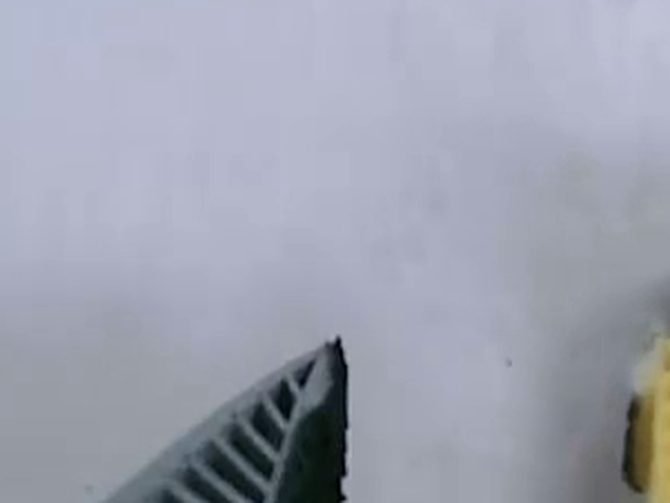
In the actual world, the point at 372,308 is how far from the point at 537,14? -> 7.5 centimetres
What depth would a depth sensor at the camera report for the point at 210,250? -> 20.6 centimetres
For this image, determine the depth of the point at 217,87. -> 21.6 centimetres
What's the camera depth reading for the point at 136,16? -> 22.1 centimetres
What's the camera's distance to the point at 372,308? -> 20.1 centimetres
How far back from the lens is the point at 597,259? -> 20.2 centimetres
What's the distance between the point at 210,250 and the point at 286,103? -> 3.5 centimetres
The point at 136,16 is how far from the point at 597,259? -> 11.1 centimetres
